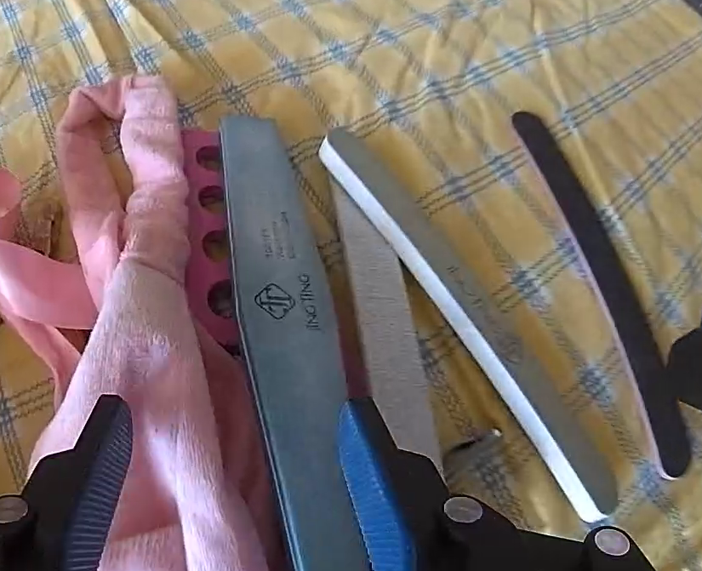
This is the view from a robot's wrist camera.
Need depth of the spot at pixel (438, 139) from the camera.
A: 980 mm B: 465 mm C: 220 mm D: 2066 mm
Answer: C
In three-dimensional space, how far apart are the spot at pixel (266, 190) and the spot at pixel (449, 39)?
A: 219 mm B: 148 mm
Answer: B
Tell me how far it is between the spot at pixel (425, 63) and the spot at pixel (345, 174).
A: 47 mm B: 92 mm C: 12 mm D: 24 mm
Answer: B
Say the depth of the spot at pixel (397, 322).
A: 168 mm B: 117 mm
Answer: A
